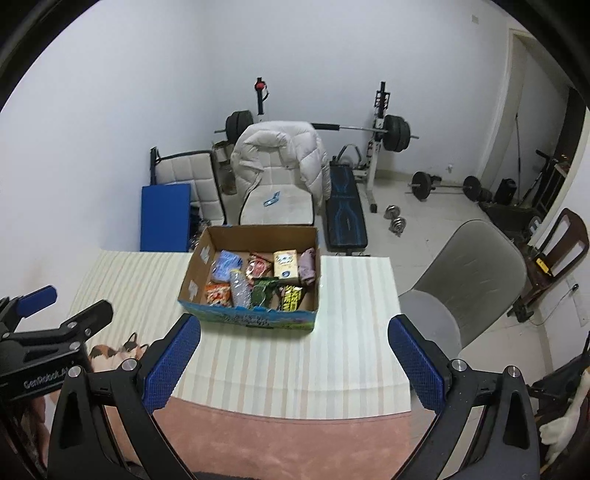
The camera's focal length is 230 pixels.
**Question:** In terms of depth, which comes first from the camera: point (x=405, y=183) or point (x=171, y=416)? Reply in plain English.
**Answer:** Between point (x=405, y=183) and point (x=171, y=416), the lens is nearest to point (x=171, y=416).

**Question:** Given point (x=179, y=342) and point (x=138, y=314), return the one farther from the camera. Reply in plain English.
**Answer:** Comparing point (x=179, y=342) with point (x=138, y=314), the object at greater depth is point (x=138, y=314).

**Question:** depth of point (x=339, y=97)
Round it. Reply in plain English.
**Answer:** By my estimate, point (x=339, y=97) is 1.59 m from the camera.

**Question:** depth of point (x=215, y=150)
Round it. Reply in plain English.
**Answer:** Along the camera's viewing axis, point (x=215, y=150) is 1.77 m out.

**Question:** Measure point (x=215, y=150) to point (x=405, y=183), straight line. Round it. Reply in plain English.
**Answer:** The distance of point (x=215, y=150) from point (x=405, y=183) is about 1.92 m.

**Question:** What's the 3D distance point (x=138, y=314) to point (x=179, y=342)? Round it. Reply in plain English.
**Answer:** Straight-line distance, point (x=138, y=314) to point (x=179, y=342): 0.66 m.

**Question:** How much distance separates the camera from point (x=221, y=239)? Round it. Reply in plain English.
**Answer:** The camera sees point (x=221, y=239) at a depth of 0.66 m.

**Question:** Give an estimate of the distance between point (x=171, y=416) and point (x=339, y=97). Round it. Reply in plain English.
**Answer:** Measured in 3D, the distance from point (x=171, y=416) to point (x=339, y=97) is 2.19 m.

